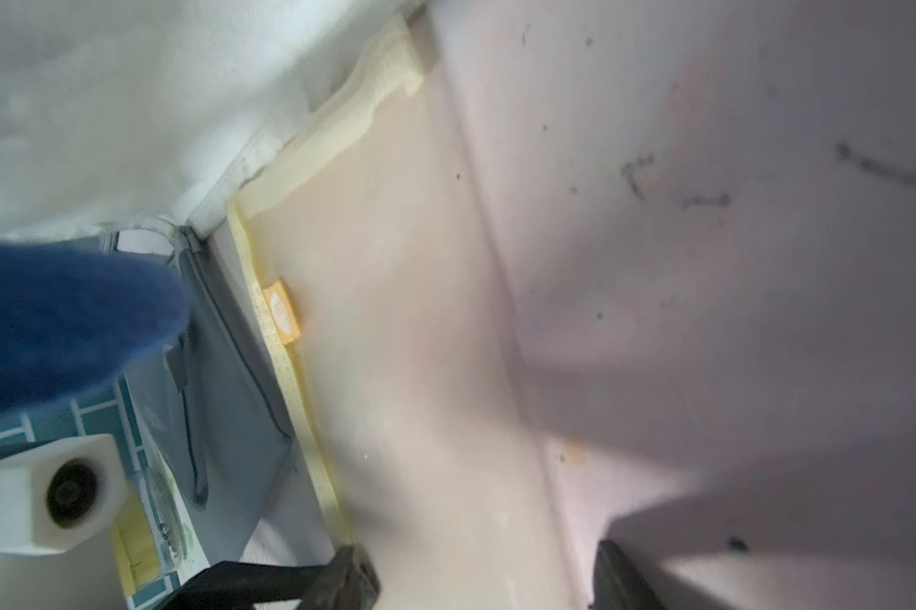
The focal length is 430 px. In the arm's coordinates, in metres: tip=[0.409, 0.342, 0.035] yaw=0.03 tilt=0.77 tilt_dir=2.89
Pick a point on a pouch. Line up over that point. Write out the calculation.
Pouch: at (432, 383)
Spot straight below the gripper: (518, 517)
Error right in the picture ≈ -0.027 m
Error up in the picture ≈ 0.026 m
Picture right, in the arm's axes = (cos(yaw), sin(yaw)) = (cos(0.03), sin(0.03)) = (1.000, 0.030)
Picture up, in the arm's axes = (-sin(yaw), cos(yaw)) = (-0.030, 1.000)
Move = error right · picture right + error up · picture up = -0.027 · (1.000, 0.030) + 0.026 · (-0.030, 1.000) = (-0.028, 0.025) m
Goal = tip + move = (0.409, 0.342) + (-0.028, 0.025) = (0.381, 0.367) m
Distance to move = √((-0.028)² + 0.025²) = 0.038 m
Lined up before the move (within 0.02 m)? 0.038 ≥ 0.02, so no
